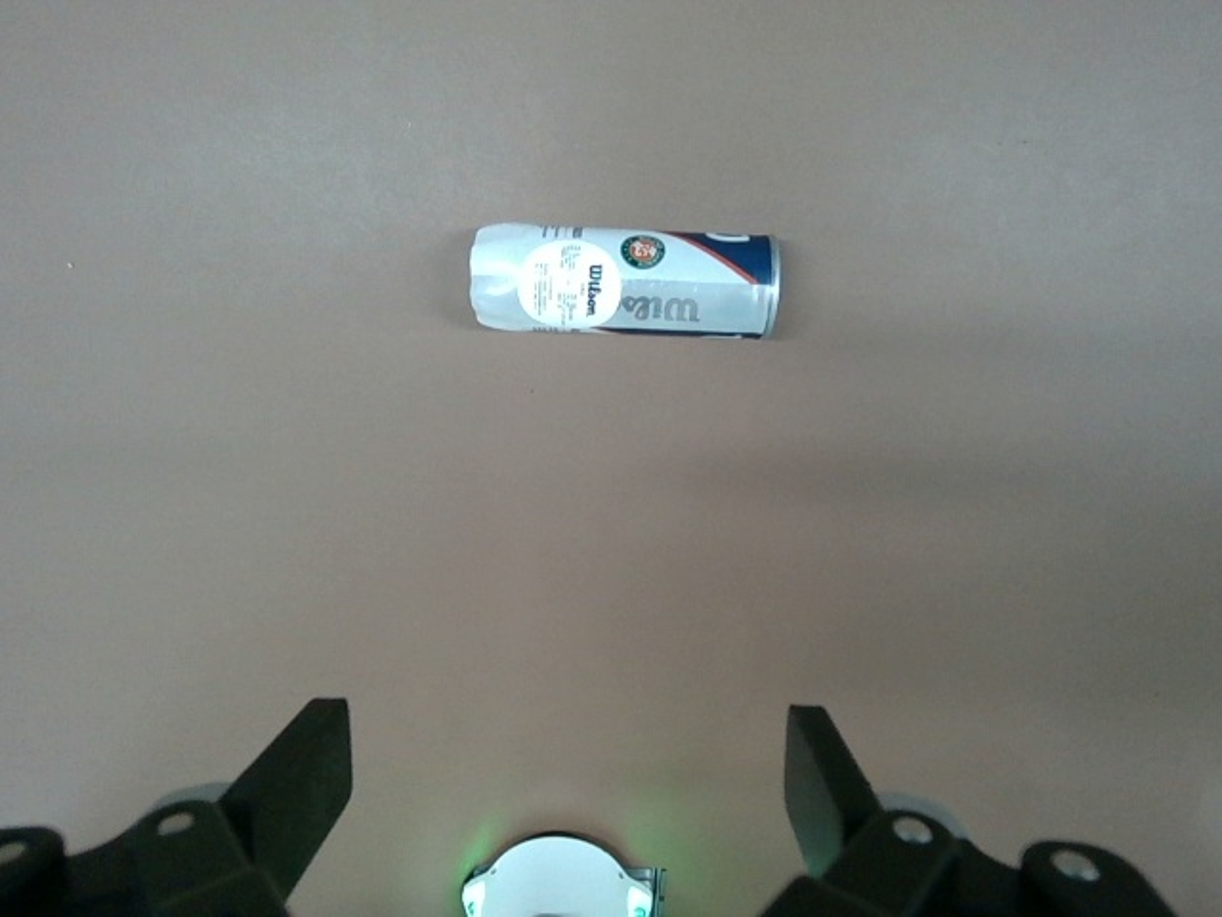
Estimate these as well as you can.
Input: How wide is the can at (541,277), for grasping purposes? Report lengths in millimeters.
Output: around 70 mm
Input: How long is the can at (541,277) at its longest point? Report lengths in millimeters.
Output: around 212 mm
